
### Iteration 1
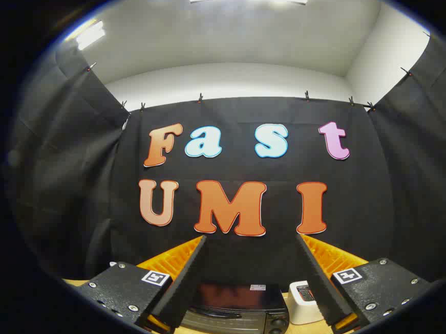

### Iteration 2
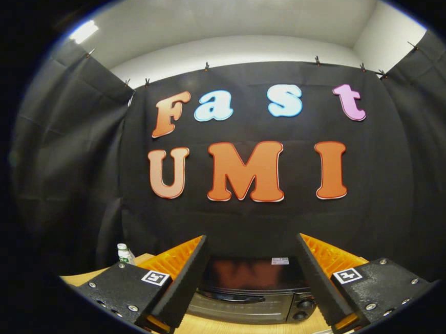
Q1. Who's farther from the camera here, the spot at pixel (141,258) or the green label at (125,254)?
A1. the spot at pixel (141,258)

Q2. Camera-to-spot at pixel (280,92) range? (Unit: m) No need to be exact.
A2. roughly 0.8 meters

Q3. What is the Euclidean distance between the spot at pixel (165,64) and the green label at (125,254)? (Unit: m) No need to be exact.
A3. roughly 2.2 meters


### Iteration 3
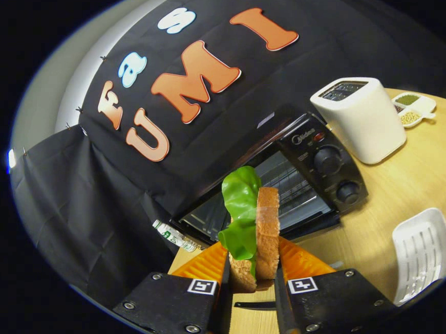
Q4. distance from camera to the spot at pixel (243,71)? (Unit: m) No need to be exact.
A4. roughly 0.5 meters

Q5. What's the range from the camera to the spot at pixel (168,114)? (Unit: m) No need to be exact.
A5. roughly 0.7 meters

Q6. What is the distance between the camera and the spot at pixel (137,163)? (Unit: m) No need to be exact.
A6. roughly 0.9 meters

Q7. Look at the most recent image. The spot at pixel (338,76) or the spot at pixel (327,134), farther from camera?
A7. the spot at pixel (338,76)

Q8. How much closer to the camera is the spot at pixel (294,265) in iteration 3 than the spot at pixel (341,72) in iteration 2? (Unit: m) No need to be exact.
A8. 0.7 meters


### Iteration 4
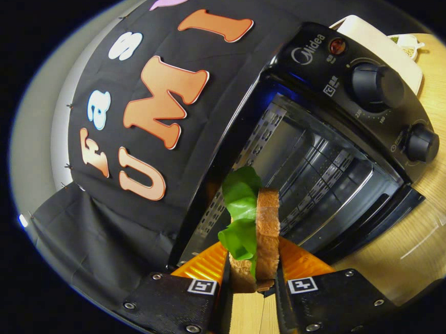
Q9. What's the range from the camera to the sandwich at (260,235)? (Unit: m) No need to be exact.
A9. roughly 0.1 meters

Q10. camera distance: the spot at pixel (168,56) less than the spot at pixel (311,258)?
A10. no

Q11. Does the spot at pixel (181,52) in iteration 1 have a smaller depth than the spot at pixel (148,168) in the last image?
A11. no

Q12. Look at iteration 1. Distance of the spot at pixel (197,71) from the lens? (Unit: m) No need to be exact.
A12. roughly 2.2 meters

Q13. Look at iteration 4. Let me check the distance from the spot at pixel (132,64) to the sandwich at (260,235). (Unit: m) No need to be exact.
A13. roughly 0.8 meters

